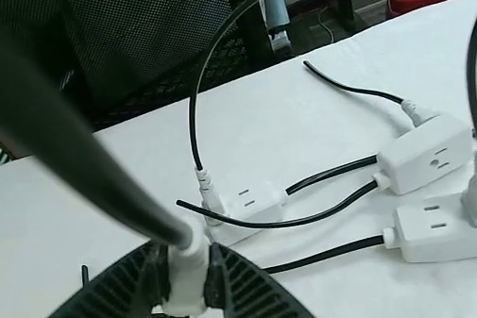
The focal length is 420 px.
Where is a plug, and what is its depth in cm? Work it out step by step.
Position in the image: (434, 149)
Edges: (409, 131), (436, 178)
Apparent size = √((436 − 409)² + (178 − 131)²) = 54 px
True size ≈ 3.2 cm
Depth = focal length × true size ÷ apparent size = 420 × 3.2 ÷ 54 = 24.9 cm
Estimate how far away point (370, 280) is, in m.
0.23
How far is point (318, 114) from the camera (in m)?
0.35
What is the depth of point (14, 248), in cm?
37.3
